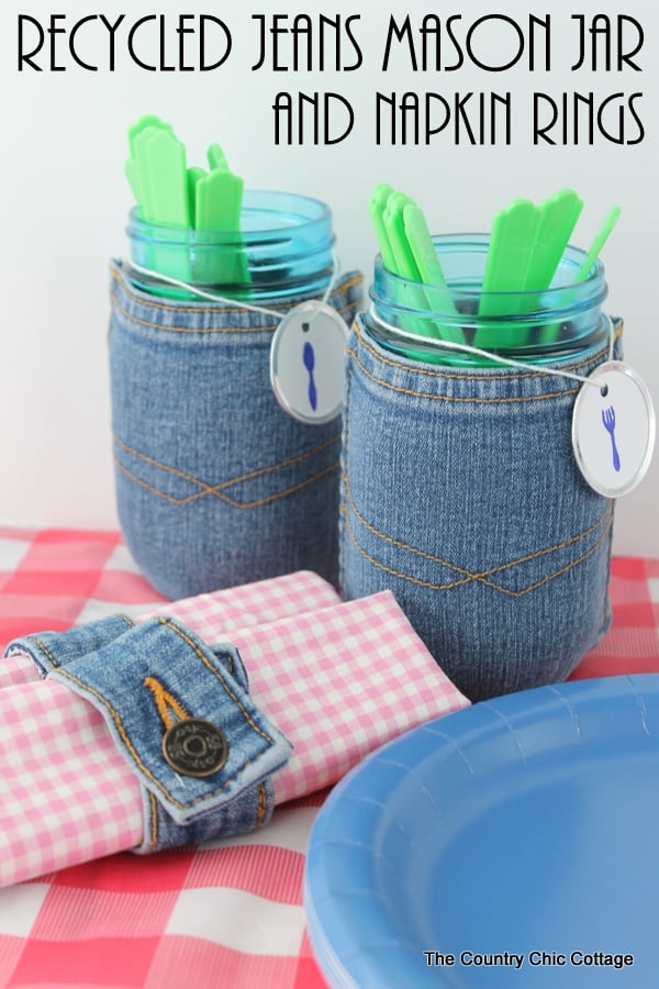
### Estimate the camera's range to the metal round tag at 309,362. I need it in mm.
The range from the camera to the metal round tag at 309,362 is 636 millimeters.

### Quick sanity check: the blue jar rim at 472,286 more than 300 millimeters out from the camera? Answer yes or no.
Yes.

### Tell me how much more distant the spot at 650,93 is than the spot at 199,718. I need it in mm.
Along the viewing axis, the spot at 650,93 lies beyond the spot at 199,718 by 114 millimeters.

### Distance of the recycled jeans mason jar at 478,470 from the lens in mm?
The depth of the recycled jeans mason jar at 478,470 is 572 millimeters.

